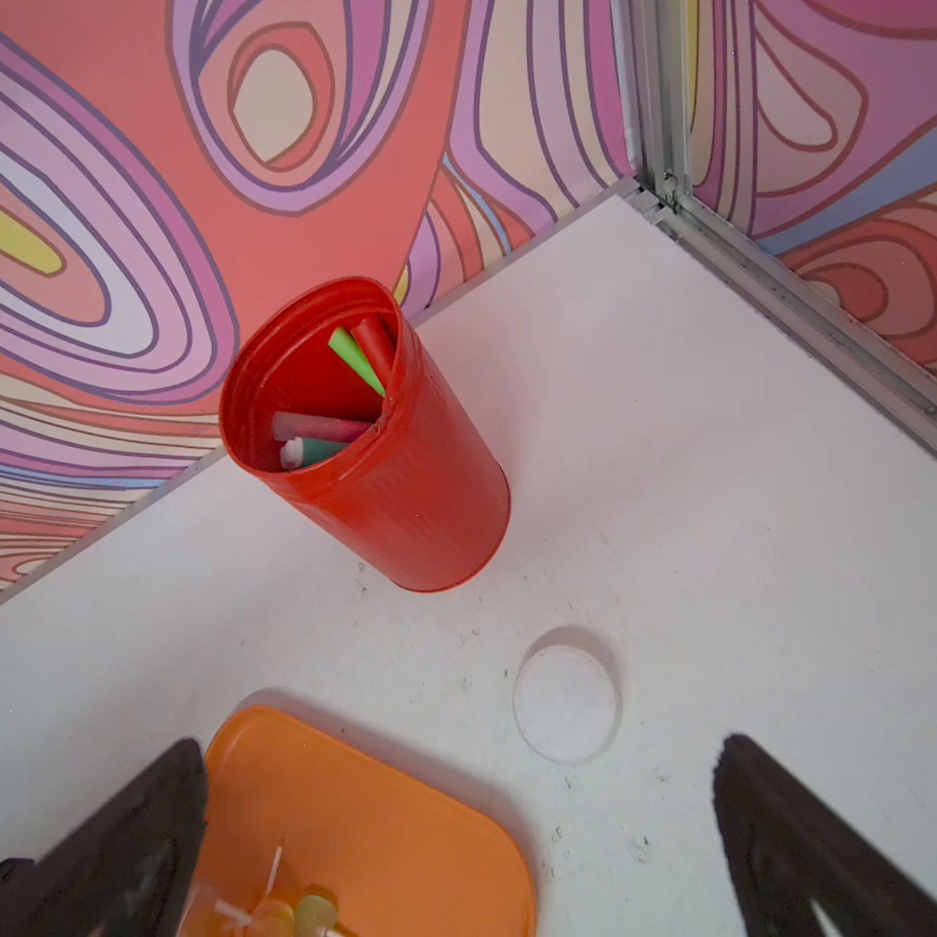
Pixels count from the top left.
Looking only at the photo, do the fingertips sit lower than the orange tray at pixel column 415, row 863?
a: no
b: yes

a

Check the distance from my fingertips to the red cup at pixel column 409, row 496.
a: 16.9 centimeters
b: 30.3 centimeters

a

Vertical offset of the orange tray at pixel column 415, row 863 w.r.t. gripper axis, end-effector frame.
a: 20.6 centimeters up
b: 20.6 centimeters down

b

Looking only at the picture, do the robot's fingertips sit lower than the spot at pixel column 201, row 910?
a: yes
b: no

b

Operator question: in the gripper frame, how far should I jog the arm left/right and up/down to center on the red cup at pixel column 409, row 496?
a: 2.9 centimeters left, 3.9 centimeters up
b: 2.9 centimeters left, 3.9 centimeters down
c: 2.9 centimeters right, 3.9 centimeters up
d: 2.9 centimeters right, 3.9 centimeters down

b

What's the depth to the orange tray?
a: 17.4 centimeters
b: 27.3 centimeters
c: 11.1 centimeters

b

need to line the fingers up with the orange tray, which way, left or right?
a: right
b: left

b

